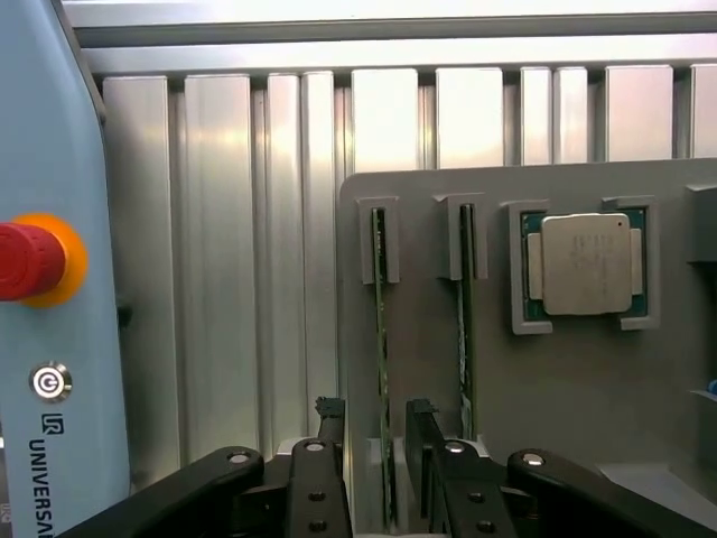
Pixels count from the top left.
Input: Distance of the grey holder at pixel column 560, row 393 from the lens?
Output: approx. 8.0 inches
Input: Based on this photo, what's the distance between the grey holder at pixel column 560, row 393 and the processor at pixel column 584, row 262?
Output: approx. 2.5 inches
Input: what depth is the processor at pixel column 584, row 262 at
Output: approx. 7.4 inches
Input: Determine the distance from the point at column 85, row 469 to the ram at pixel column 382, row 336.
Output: approx. 5.3 inches
